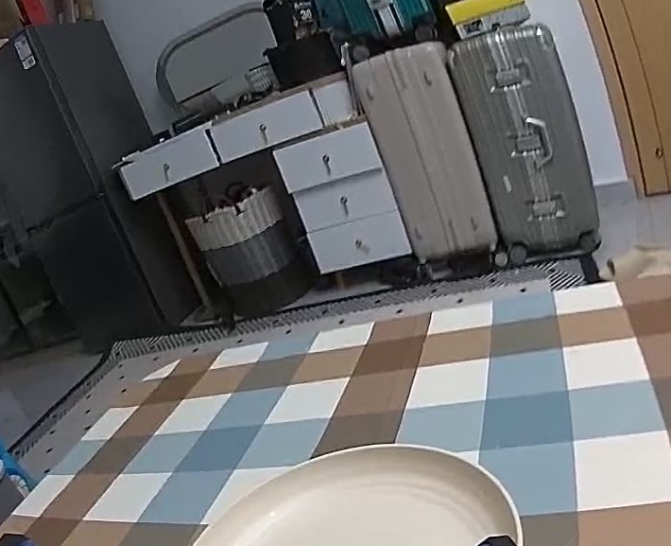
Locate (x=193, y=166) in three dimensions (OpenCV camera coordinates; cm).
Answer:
(-49.8, -39.6, 203.4)

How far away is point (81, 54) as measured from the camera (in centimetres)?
220.0

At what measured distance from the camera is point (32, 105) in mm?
2083

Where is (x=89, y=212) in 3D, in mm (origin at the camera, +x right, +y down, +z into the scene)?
(-984, -276, 2217)

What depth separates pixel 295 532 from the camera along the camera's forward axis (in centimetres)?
33.8

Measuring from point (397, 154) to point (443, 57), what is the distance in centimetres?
35.7

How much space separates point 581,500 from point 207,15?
95.78 inches

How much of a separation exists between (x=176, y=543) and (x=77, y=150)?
82.08 inches

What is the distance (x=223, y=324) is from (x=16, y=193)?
111.8cm

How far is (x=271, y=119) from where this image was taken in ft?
6.321

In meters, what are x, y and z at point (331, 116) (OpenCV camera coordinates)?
(-0.004, -0.522, 1.898)

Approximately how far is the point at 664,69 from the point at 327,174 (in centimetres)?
139.2

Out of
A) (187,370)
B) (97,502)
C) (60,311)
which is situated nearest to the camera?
(97,502)

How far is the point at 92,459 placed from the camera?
532 millimetres

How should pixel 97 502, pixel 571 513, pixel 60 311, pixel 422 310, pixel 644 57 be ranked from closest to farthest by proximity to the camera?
pixel 571 513, pixel 97 502, pixel 422 310, pixel 644 57, pixel 60 311

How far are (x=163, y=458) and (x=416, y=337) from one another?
0.269 m

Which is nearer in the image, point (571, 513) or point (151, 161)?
point (571, 513)

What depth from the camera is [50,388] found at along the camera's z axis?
7.509 feet

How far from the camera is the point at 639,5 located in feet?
6.014

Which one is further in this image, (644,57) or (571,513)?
(644,57)

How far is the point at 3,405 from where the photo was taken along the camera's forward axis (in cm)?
235.0

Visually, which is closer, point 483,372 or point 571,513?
point 571,513

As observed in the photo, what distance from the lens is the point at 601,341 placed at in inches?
17.83
